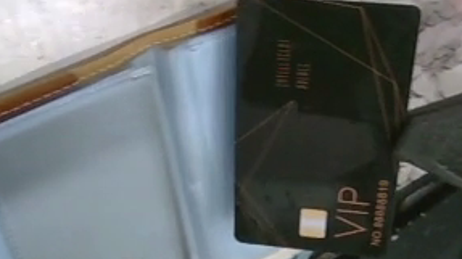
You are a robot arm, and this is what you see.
Query: What would a ruler say the dark credit card at (321, 119) is, lengthwise?
Result: 0.083 metres
Query: how wide is the dark credit card at (321, 119), more than 0.02 metres? Answer yes or no.
Result: yes
Query: How far away does the dark credit card at (321, 119) sit from the point where this was shot?
Result: 0.197 metres
